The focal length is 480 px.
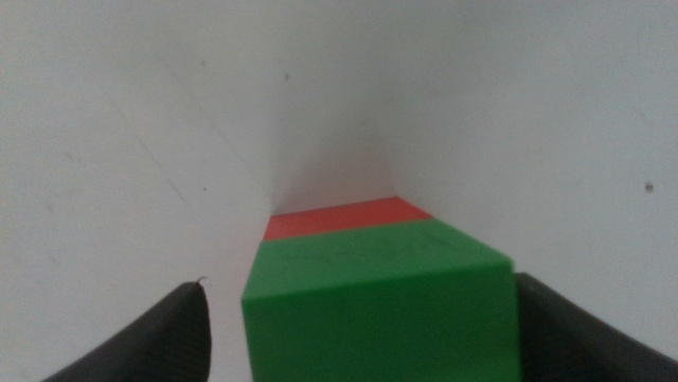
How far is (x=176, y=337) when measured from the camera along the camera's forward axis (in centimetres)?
9.8

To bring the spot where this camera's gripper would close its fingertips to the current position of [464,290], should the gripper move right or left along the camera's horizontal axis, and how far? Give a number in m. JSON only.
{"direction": "right", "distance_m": 0.019}

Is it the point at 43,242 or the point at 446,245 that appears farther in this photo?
the point at 43,242

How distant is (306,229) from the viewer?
14.7 cm

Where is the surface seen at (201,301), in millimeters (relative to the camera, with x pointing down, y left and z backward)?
(26, 34, -114)

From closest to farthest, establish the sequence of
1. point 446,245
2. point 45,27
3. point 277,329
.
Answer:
point 277,329 → point 446,245 → point 45,27

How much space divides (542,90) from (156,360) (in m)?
0.156

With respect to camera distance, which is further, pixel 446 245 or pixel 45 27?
pixel 45 27

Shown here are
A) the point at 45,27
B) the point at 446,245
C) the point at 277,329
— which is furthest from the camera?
the point at 45,27

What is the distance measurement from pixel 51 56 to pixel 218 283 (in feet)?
0.328

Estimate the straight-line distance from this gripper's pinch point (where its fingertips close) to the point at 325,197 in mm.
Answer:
69

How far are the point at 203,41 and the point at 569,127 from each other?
0.138 metres

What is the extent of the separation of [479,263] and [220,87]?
11.7 centimetres

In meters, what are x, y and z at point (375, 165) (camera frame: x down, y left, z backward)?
(-0.011, -0.012, -0.180)

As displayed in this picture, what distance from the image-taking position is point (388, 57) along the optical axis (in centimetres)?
17.4

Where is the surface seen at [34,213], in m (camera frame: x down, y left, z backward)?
(0.007, 0.112, -0.174)

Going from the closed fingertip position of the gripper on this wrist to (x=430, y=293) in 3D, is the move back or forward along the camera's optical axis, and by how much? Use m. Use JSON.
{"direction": "back", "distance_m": 0.028}

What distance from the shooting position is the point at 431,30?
17.3cm

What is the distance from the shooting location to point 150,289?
18.2cm

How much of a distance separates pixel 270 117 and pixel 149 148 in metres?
0.045

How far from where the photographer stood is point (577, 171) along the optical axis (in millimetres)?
183

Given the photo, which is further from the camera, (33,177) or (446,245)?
(33,177)

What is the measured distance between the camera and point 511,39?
175 mm

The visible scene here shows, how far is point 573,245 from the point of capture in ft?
0.613

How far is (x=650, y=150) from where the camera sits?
0.184 metres

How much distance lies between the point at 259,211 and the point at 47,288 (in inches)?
3.26

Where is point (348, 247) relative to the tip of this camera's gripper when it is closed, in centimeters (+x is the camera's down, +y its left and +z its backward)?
(-1.5, 0.3, 0.1)
